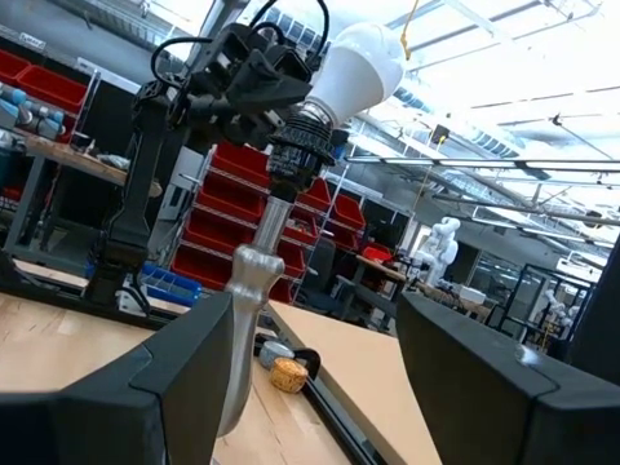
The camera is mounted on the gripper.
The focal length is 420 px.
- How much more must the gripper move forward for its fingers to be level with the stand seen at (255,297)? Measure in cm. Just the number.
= 16.8
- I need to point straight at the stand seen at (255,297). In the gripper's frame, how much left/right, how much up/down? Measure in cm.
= 2.6 left; 9.1 down
